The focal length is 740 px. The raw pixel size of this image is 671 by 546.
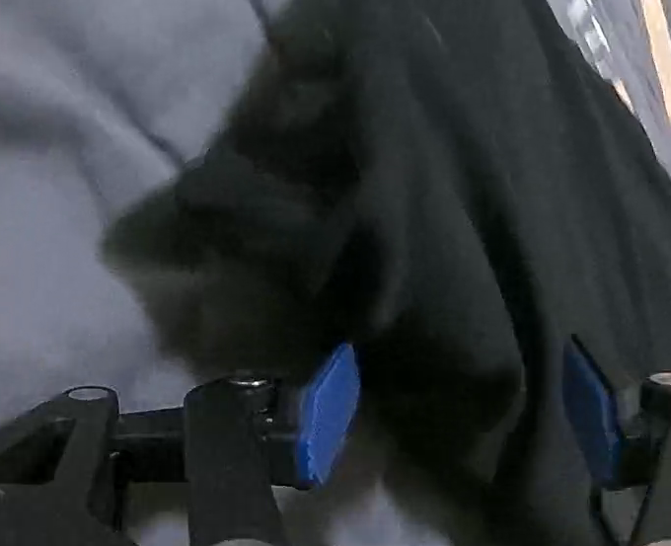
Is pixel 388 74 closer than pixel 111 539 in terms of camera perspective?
No

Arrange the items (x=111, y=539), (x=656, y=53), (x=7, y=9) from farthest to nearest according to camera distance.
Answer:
(x=656, y=53) > (x=7, y=9) > (x=111, y=539)

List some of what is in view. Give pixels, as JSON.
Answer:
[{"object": "black garment", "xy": [442, 129]}]

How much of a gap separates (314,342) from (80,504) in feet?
0.37

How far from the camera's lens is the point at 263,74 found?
0.615 ft

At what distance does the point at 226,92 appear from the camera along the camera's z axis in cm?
17.5

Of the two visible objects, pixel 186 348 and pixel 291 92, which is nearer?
pixel 186 348

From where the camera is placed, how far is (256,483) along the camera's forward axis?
3.20 inches

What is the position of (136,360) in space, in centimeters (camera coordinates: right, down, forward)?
(-4.0, 1.8, 14.3)

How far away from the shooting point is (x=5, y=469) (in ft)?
0.29

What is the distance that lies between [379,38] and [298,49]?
0.04m

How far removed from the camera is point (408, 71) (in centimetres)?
17.6

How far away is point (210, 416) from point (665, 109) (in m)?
0.80

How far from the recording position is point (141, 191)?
0.15m

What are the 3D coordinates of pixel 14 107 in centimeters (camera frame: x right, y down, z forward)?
(-6.1, -2.8, 12.6)

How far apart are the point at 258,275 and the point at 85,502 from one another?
101 millimetres

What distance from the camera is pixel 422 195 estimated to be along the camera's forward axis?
0.16m

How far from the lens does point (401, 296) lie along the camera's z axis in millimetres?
149
